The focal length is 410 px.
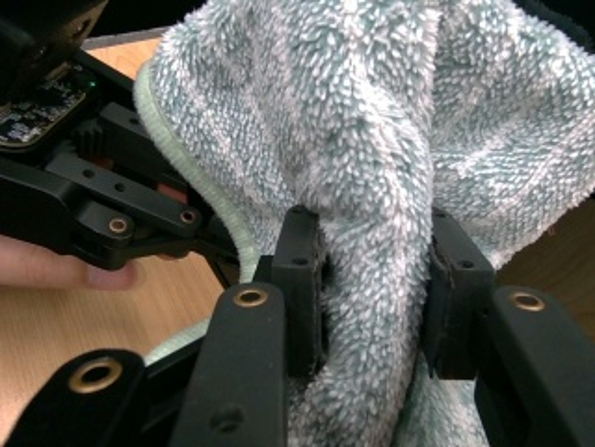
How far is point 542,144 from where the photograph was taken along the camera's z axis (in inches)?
3.37

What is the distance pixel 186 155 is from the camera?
9.5 cm

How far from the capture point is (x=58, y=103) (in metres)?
0.15

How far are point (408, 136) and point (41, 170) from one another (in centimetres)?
11.7

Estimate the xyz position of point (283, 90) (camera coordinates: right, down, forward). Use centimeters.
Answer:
(-0.3, -2.7, 8.2)

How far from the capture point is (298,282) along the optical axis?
0.241 ft

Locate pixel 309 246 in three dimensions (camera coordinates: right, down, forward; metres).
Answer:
(0.003, 0.004, 0.078)

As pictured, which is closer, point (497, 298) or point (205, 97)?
point (497, 298)

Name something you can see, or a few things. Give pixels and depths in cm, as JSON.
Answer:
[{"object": "teal cloth", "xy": [376, 140], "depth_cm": 7.8}]

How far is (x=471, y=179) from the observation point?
8.9 cm

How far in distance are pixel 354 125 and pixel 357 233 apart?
0.070 feet

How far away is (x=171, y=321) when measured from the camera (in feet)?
0.79

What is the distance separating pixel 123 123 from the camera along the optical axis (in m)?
0.16

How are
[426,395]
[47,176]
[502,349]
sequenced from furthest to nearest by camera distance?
1. [47,176]
2. [426,395]
3. [502,349]

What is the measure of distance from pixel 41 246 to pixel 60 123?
4.2cm

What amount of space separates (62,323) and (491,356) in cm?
23.7

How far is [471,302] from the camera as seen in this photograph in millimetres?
72

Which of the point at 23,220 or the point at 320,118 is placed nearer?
the point at 320,118
